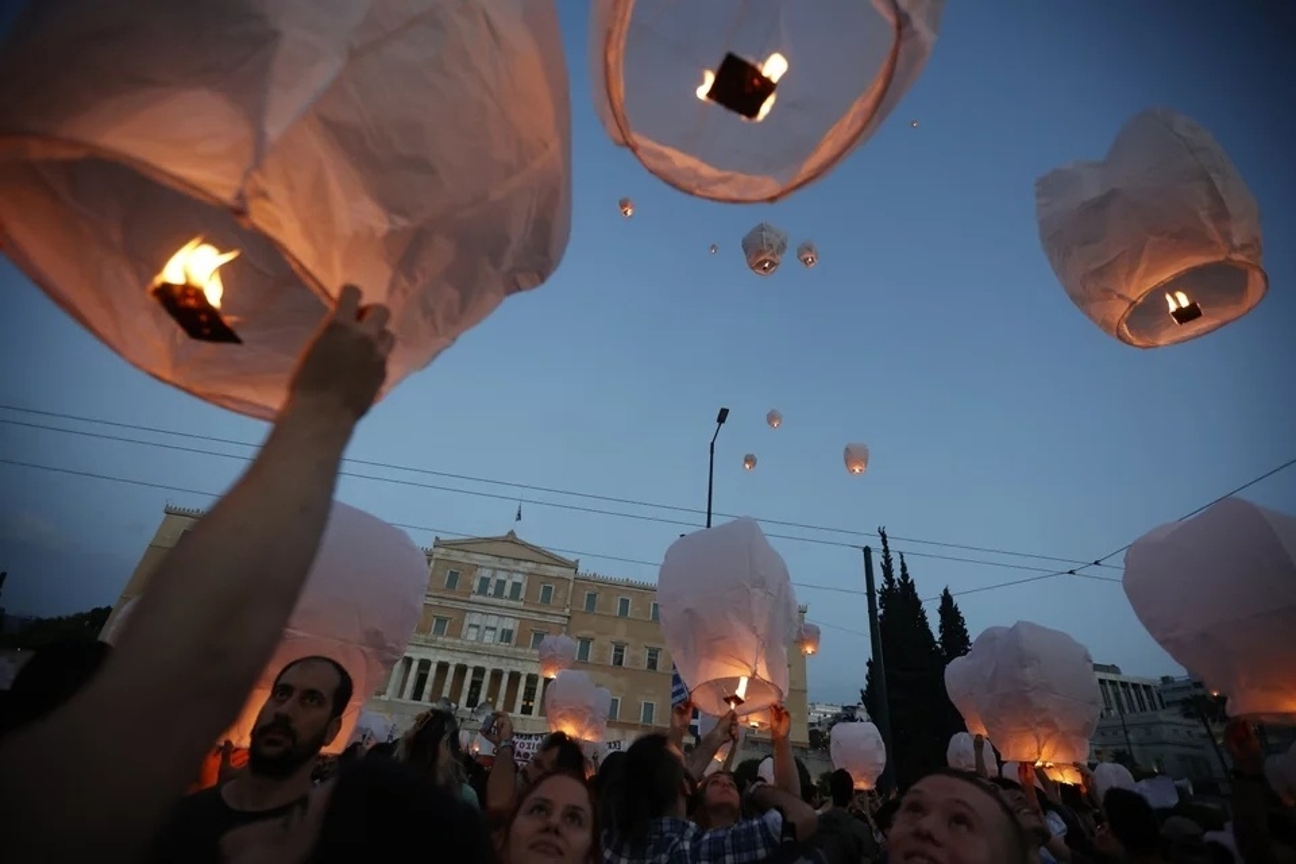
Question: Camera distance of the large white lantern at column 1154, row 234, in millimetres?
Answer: That's 2841 millimetres.

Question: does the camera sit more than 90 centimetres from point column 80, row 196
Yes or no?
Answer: Yes

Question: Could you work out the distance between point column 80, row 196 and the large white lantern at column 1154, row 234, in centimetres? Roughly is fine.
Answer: They're about 331 centimetres apart.

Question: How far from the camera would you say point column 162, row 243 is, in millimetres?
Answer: Its depth is about 1482 millimetres.

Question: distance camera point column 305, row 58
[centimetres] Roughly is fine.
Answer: Its depth is about 128 centimetres.

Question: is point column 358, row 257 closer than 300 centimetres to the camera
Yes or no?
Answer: Yes

